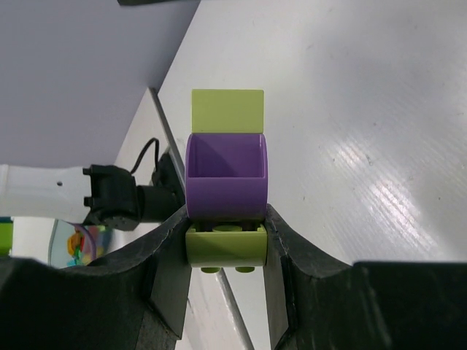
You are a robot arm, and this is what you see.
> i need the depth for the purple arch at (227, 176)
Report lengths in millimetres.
122 millimetres
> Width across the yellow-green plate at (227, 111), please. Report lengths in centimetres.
1.9 centimetres
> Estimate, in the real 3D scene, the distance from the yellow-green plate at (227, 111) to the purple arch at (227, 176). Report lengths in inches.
1.1 inches
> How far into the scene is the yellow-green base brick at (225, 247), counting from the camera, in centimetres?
10.8 centimetres
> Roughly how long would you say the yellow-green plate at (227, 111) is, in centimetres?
3.2 centimetres
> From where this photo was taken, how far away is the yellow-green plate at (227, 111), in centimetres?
12.5 centimetres
